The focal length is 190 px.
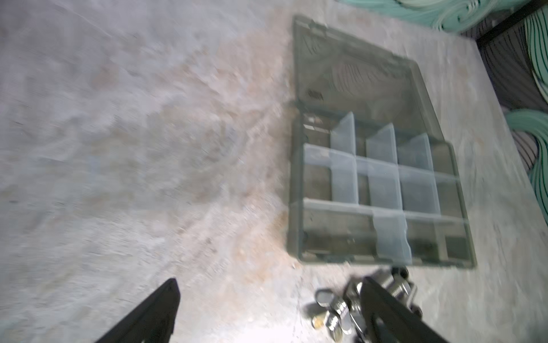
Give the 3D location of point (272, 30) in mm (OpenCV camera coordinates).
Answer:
(4, -244, 347)

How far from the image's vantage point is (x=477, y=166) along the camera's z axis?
433 millimetres

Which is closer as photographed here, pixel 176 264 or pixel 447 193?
pixel 176 264

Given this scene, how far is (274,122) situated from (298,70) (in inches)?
4.40

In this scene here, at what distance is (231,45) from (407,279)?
17.38 inches

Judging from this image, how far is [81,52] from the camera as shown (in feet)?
0.80

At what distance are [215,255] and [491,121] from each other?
0.72 m

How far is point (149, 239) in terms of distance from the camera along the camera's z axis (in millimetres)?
219

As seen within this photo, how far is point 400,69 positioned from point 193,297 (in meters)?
0.56

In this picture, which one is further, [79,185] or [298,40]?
[298,40]

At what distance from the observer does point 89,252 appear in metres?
0.20

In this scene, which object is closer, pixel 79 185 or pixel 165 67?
pixel 79 185

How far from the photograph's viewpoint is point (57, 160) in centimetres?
21.1

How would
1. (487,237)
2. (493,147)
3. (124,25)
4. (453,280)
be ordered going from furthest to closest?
(493,147)
(487,237)
(453,280)
(124,25)

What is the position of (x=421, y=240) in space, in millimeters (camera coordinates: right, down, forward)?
(261, 104, 333)

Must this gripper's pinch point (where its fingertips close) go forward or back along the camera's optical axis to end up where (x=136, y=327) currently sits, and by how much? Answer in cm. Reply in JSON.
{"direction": "back", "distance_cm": 2.9}

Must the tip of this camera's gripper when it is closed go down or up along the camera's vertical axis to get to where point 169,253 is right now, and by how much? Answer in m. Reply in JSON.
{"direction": "down", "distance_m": 0.032}

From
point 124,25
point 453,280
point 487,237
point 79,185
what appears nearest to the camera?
point 79,185

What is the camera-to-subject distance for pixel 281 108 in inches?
12.36

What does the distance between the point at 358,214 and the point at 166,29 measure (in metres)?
0.39

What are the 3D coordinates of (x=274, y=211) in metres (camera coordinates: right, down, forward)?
(0.005, 0.047, 0.269)

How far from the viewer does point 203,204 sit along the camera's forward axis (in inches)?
9.62

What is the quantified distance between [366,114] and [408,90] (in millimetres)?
147

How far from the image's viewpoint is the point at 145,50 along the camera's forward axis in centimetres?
27.0

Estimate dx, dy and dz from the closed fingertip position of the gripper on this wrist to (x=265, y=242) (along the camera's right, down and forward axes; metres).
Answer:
(-0.006, 0.032, 0.162)

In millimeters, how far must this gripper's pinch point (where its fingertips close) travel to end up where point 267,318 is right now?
180

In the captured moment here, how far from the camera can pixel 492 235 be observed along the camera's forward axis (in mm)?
393
